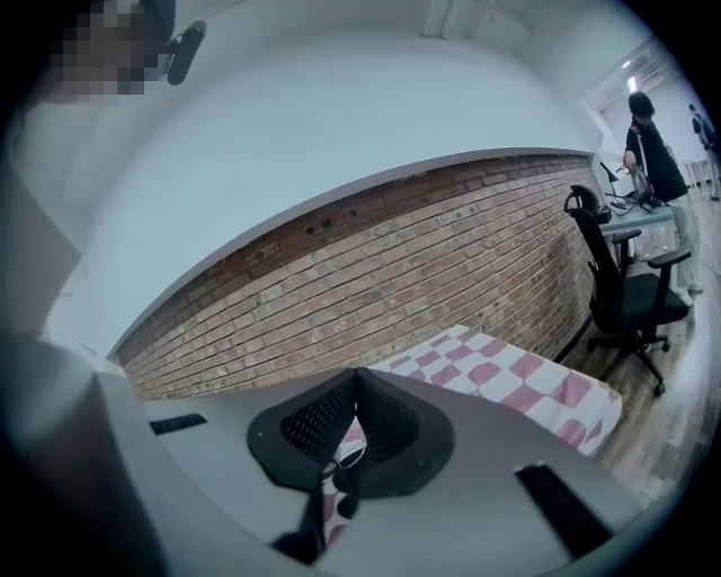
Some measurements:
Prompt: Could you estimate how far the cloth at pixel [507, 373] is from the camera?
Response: 12 inches.

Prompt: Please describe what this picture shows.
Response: A wide-angle view from a gripper with black jaws shows a surface with a pink and white checkered covering beside a brick wall, with a black office chair, a desk and people standing in the background at the right.

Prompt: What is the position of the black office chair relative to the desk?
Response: The black office chair is next to the desk.

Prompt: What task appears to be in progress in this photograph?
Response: Possibly handling a checkered cloth.

